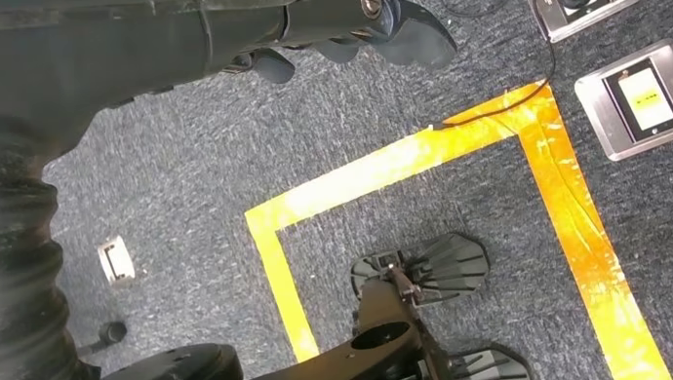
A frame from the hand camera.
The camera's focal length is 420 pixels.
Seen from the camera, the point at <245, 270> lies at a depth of 865 mm.
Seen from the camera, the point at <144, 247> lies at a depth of 1011 mm.
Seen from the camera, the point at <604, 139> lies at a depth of 545 mm.
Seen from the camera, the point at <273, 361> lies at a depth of 856 mm.
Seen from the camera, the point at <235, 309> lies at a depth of 889 mm.
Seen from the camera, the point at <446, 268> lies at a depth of 655 mm.
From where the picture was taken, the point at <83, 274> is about 1147 mm away.
